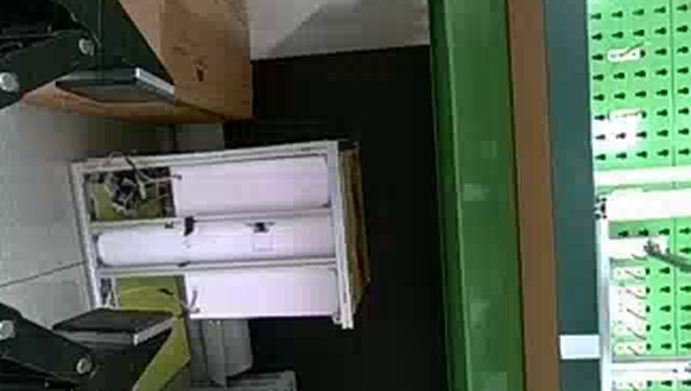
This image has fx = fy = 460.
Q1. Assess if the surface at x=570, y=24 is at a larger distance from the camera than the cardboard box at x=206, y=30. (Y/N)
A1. N.

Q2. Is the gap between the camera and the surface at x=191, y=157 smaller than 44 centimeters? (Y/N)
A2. N.

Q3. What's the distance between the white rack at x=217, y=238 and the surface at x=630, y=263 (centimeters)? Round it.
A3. That's roughly 101 centimeters.

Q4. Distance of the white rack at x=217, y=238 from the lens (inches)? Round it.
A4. 36 inches.

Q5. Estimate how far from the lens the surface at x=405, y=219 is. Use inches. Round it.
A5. It's 49 inches away.

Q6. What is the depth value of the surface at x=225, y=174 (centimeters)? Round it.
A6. That's 91 centimeters.

